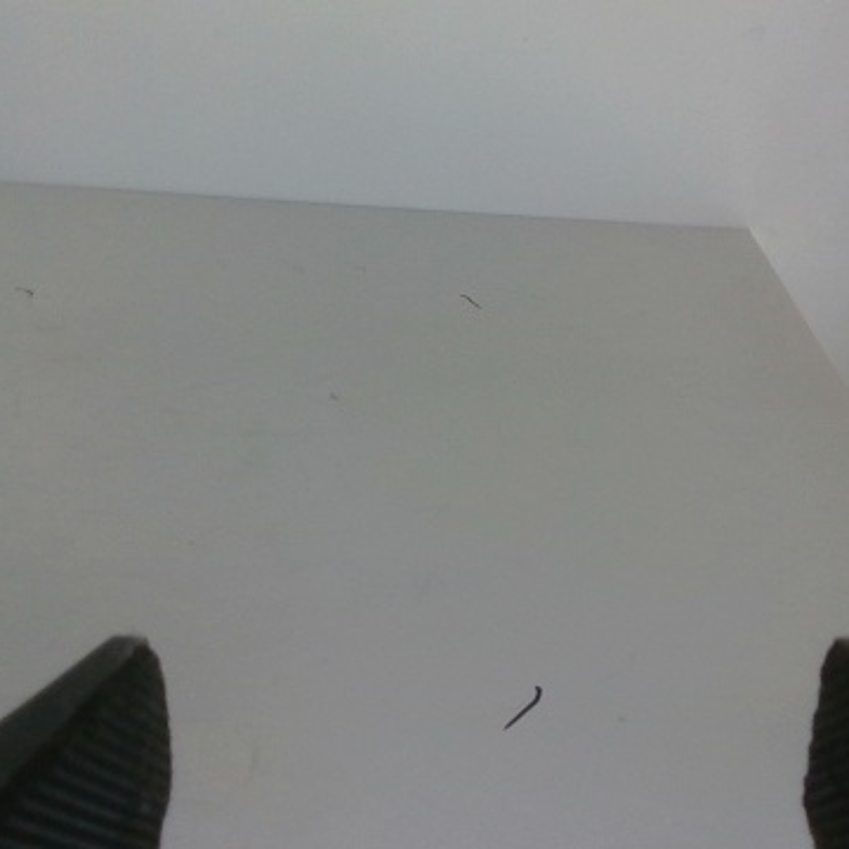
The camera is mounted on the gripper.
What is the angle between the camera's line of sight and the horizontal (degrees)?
32°

